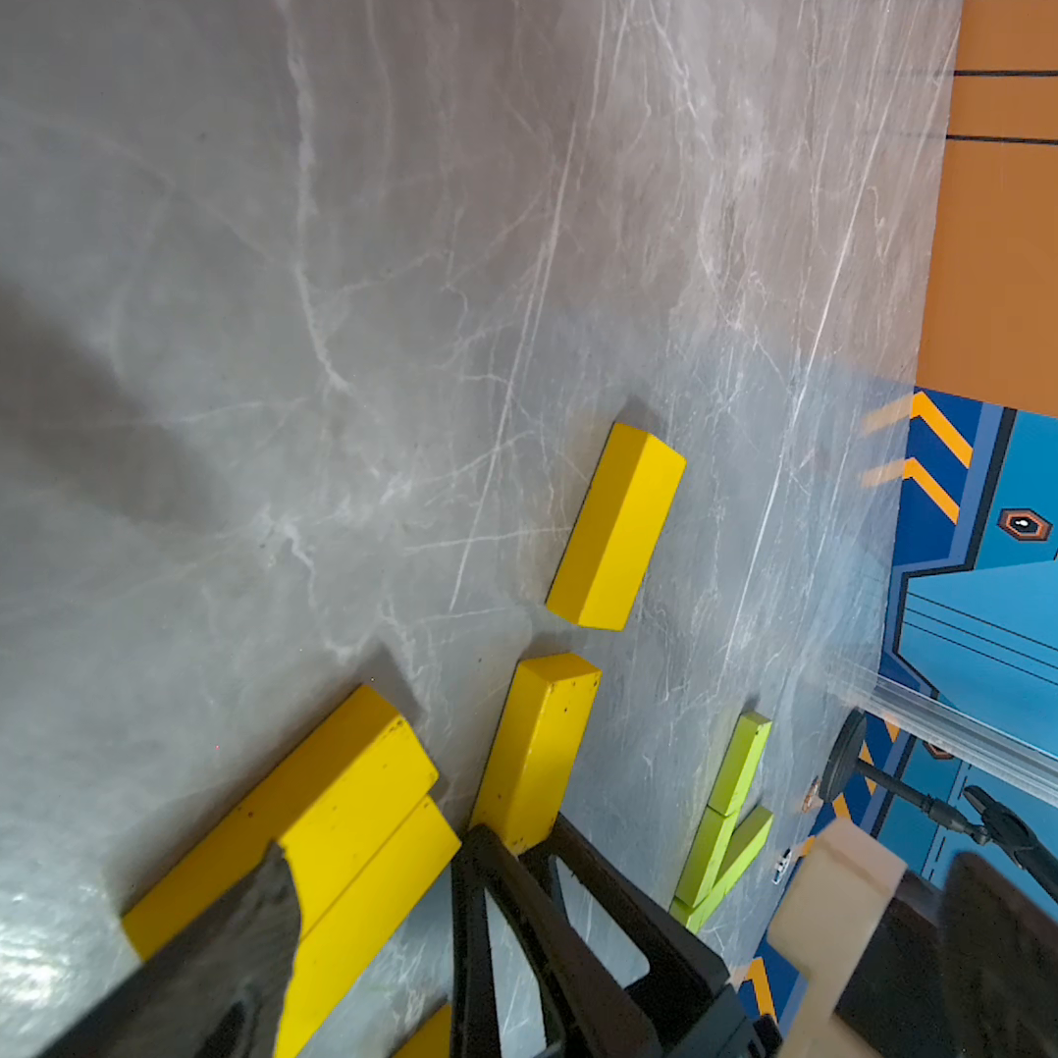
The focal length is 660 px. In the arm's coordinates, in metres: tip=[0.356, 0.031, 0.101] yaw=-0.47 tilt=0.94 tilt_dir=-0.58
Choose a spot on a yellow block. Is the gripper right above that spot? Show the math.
Yellow block: pixel (534, 745)
Going straight down, the gripper lands at: (293, 642)
Error right in the picture ~ 0.052 m
Error up in the picture ~ -0.072 m
Picture right, in the arm's axes = (cos(yaw), sin(yaw)) = (cos(-0.47), sin(-0.47)) = (0.892, -0.453)
Picture up, in the arm's axes = (-sin(yaw), cos(yaw)) = (0.453, 0.892)
Move = error right * picture right + error up * picture up = 0.052 * (0.892, -0.453) + (-0.072) * (0.453, 0.892) = (0.014, -0.088) m
Goal = tip + move = (0.356, 0.031) + (0.014, -0.088) = (0.370, -0.057) m
Length of the move = sqrt(0.014**2 + (-0.088)**2) = 0.089 m
Lined up (within 0.02 m)? 0.089 >= 0.02, so no
